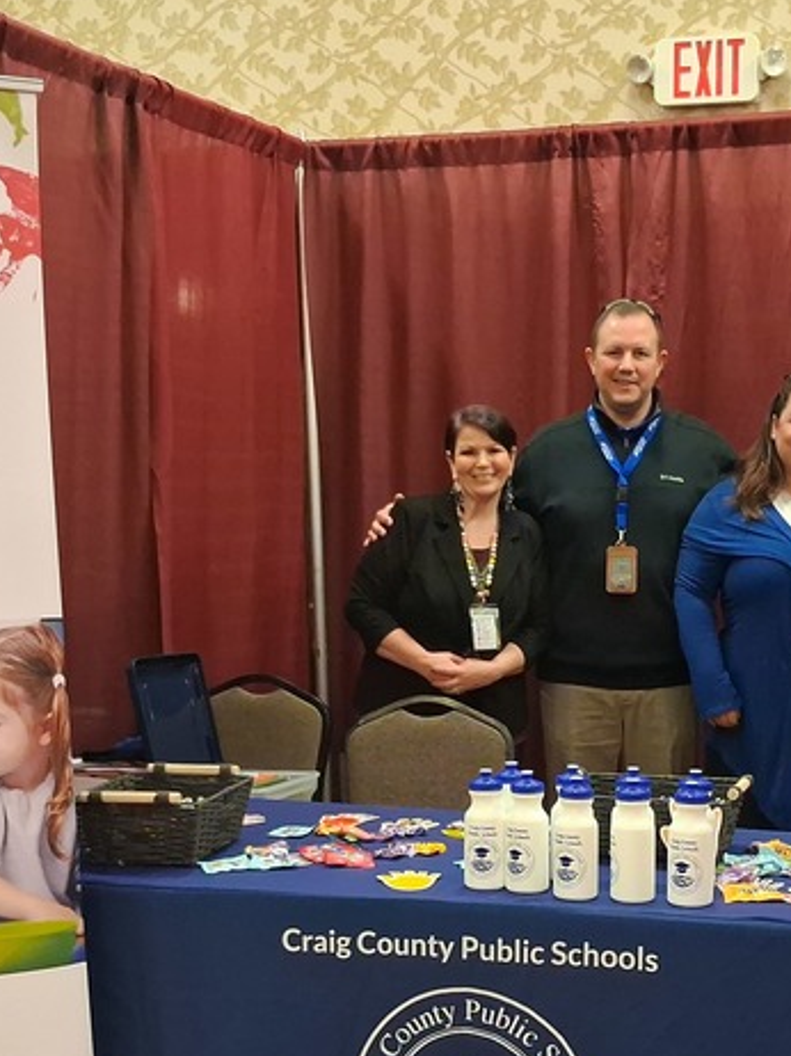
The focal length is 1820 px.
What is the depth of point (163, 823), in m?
3.29
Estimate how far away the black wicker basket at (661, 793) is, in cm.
331.2
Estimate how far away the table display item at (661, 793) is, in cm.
331.2
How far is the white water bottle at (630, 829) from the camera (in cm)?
303.4
